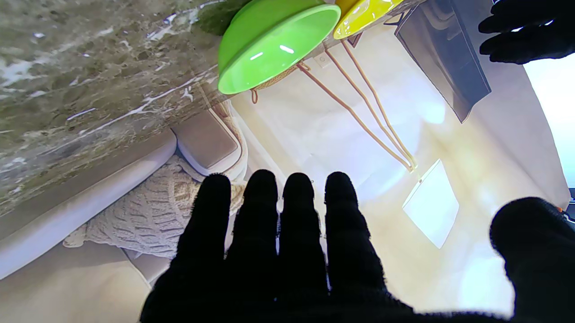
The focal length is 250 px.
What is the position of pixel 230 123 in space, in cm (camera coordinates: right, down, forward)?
(-13.4, -8.4, 57.4)

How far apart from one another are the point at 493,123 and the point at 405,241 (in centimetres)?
72.3

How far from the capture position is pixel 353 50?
2.633 ft

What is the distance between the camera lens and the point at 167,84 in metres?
0.299

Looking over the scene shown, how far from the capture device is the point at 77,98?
0.222 m

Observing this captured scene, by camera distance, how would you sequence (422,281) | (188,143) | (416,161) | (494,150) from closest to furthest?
(188,143) → (422,281) → (416,161) → (494,150)

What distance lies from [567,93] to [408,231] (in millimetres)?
1045

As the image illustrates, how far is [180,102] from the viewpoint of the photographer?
396 millimetres

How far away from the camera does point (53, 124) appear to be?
0.240 metres

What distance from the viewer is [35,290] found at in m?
0.361

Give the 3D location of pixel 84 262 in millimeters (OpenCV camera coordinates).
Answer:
(-331, 168, 393)

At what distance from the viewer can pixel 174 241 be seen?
1.408 feet

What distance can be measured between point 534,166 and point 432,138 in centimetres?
58.8

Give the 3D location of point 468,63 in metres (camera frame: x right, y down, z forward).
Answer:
(0.780, -0.414, 1.053)

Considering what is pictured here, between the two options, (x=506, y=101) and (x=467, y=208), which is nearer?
(x=467, y=208)

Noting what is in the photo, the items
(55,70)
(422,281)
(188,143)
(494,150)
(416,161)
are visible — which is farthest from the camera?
(494,150)

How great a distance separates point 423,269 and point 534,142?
2.950ft

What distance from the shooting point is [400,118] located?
815 mm

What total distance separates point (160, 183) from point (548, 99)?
1.592 metres

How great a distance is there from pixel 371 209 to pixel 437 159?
1.161 ft

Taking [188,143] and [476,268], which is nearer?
[188,143]

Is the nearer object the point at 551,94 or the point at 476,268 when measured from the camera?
the point at 476,268

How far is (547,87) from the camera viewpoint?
107.1cm
